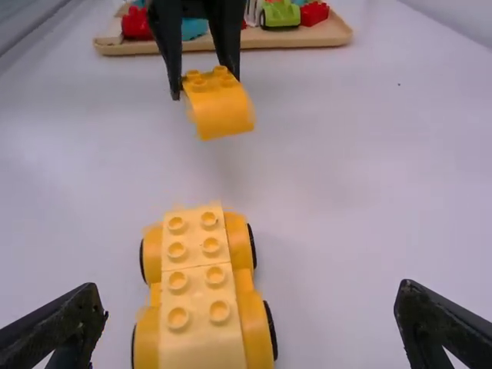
The held block seen at 219,108 from the car seen at 202,292, distance? Measure in centimeters.
9.6
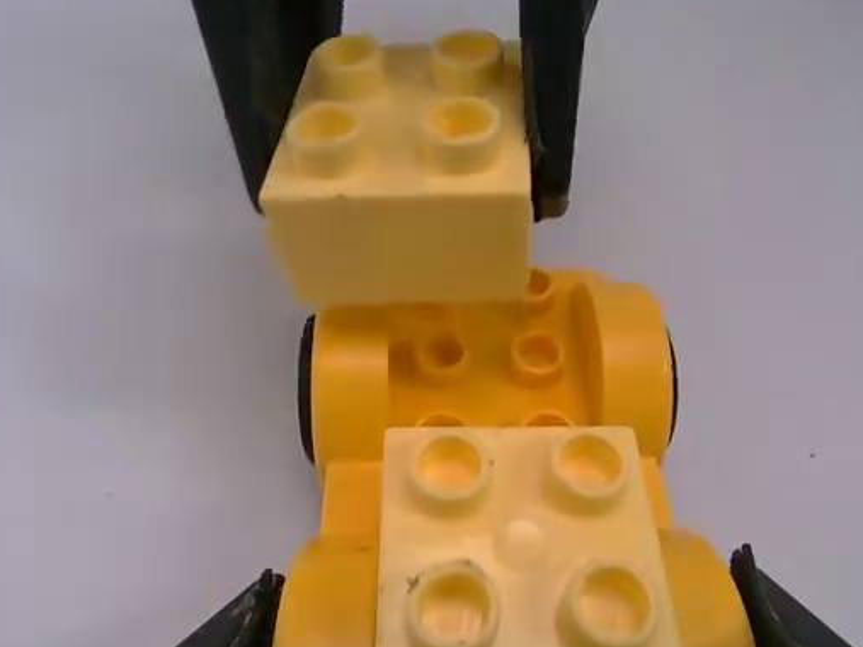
The car seen at 349,390 from the yellow block seen at 404,254, distance? Measure in centimeters.
2.2
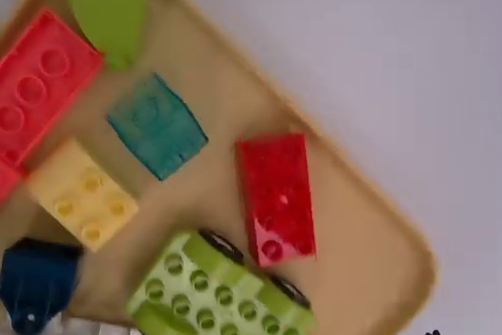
The teal block seen at 157,126 from the pale yellow block seen at 84,194, distance? Measure in centimeters.
4.7
